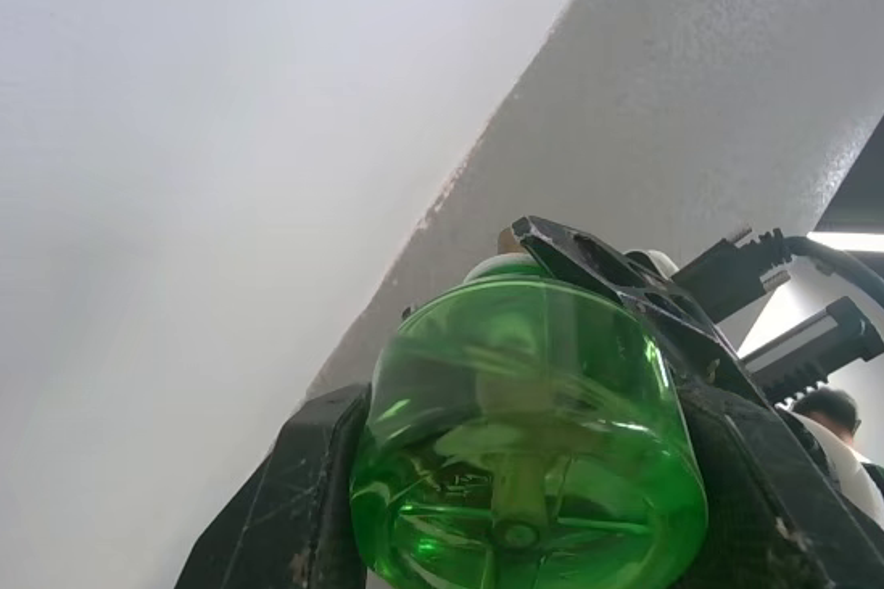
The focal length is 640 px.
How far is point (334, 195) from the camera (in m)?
0.395
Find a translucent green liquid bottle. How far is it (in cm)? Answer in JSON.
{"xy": [528, 485], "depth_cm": 7.4}
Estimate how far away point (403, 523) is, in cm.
7.8
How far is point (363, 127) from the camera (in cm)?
37.4
